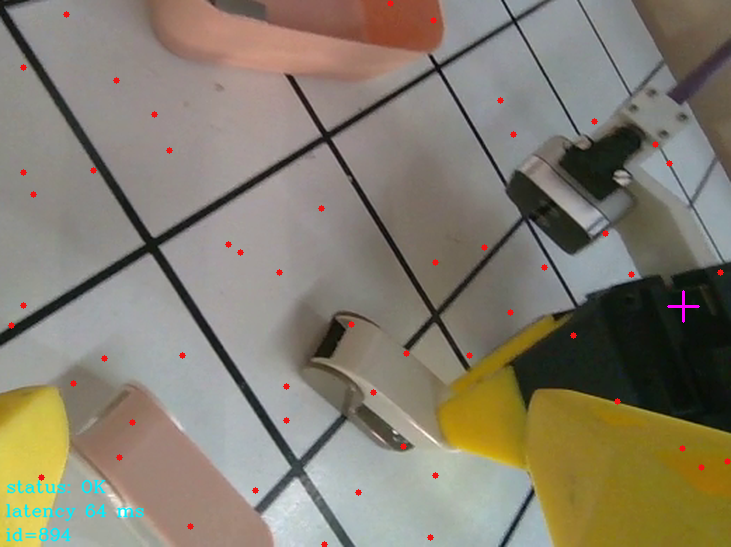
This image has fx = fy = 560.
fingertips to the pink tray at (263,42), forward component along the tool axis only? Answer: Approx. 6.0 inches
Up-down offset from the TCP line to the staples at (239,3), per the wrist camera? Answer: Up by 1.8 inches
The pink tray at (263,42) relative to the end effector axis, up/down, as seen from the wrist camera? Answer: Up by 1.4 inches
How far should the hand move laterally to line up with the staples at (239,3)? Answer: Left by 0.9 inches
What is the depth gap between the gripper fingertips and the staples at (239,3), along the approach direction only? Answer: Approx. 7.5 inches
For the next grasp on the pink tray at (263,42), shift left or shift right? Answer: Left
